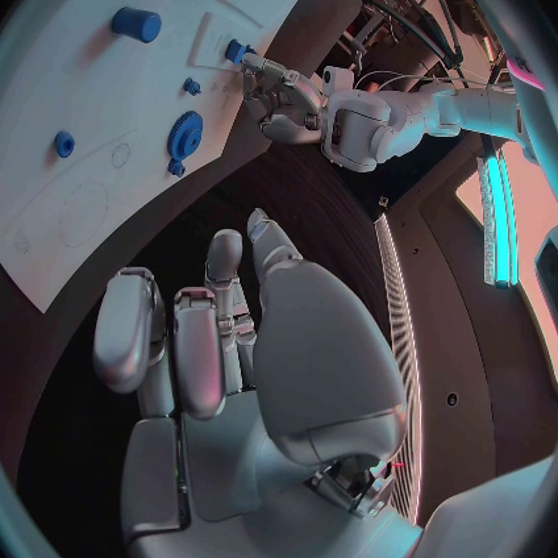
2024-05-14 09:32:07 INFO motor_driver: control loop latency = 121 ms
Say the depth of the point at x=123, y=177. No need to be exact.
about 0.14 m
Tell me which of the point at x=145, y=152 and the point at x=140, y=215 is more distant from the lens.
the point at x=140, y=215
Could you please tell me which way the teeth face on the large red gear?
The large toothed gear is actually blue, not red, and its teeth face outward around its rim.
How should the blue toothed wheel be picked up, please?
Please grip it gently by its opposite edges and lift it straight up, so its teeth don't catch on anything nearby.
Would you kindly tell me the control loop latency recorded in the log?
The recorded control loop latency is 121 ms.
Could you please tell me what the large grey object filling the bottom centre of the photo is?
A robot hand
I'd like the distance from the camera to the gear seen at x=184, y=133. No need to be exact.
about 0.18 m
